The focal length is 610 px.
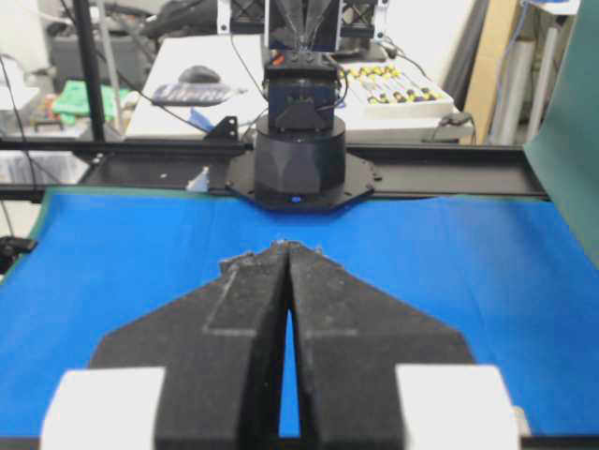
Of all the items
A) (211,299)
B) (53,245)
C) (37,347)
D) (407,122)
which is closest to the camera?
(211,299)

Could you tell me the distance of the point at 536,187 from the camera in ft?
2.92

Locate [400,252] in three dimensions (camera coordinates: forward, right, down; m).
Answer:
(0.723, 0.124, 0.022)

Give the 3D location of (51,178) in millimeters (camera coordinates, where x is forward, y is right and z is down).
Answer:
(926, -373, -84)

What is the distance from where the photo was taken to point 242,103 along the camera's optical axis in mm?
1191

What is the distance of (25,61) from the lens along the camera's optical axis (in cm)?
317.0

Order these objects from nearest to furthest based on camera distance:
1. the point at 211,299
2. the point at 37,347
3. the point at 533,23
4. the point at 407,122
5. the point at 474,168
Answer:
the point at 211,299 < the point at 37,347 < the point at 474,168 < the point at 407,122 < the point at 533,23

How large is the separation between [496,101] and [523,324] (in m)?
2.66

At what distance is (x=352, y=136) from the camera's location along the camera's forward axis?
1.13 meters

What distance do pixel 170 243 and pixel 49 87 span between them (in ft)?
9.12

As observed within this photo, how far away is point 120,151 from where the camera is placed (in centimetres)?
94.5

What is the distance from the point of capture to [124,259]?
0.69 m

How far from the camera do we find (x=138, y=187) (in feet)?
2.77

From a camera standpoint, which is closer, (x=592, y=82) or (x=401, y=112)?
(x=592, y=82)

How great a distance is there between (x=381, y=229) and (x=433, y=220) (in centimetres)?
7.6

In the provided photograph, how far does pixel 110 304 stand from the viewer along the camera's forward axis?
0.62 m

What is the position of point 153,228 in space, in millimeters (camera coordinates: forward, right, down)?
(753, -175, -7)

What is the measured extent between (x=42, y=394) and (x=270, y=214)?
0.37 m

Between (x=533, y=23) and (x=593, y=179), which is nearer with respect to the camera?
(x=593, y=179)

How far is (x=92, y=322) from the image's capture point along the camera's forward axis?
593 millimetres

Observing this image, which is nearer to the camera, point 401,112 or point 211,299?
point 211,299

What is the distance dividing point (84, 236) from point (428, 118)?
0.74m

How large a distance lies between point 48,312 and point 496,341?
0.44m
